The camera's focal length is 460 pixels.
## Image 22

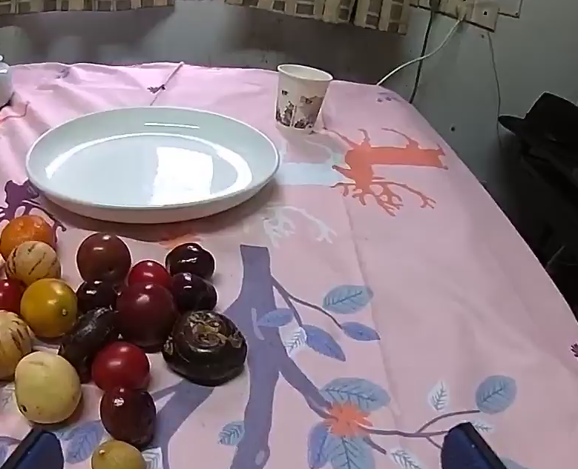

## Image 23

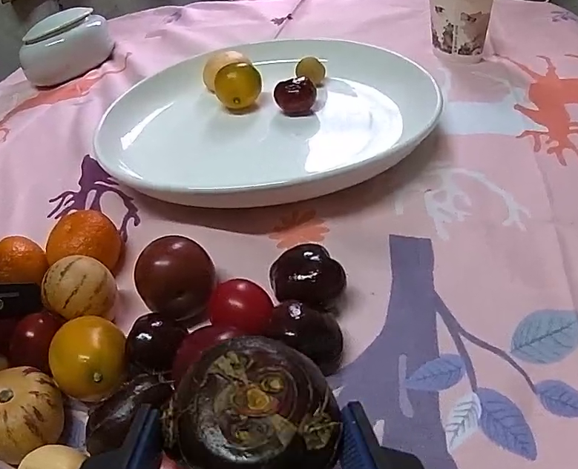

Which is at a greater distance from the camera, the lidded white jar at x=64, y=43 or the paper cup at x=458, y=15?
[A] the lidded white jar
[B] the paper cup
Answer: [A]
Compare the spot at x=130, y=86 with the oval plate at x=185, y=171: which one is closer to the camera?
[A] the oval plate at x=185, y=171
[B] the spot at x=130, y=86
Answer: [A]
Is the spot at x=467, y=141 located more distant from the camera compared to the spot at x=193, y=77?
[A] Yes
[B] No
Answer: [B]
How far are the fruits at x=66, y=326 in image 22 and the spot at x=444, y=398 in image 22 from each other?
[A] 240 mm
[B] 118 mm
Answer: [A]
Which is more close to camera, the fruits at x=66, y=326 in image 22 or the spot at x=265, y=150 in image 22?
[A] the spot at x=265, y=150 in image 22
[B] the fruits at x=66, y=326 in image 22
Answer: [B]
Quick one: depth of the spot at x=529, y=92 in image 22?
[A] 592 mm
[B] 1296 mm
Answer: [B]
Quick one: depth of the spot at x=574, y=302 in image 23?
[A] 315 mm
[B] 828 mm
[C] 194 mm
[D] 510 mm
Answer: [C]
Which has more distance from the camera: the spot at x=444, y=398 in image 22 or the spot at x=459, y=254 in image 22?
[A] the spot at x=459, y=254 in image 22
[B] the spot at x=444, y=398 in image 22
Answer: [A]
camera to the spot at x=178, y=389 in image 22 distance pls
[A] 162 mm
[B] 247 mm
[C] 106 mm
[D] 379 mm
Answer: [B]
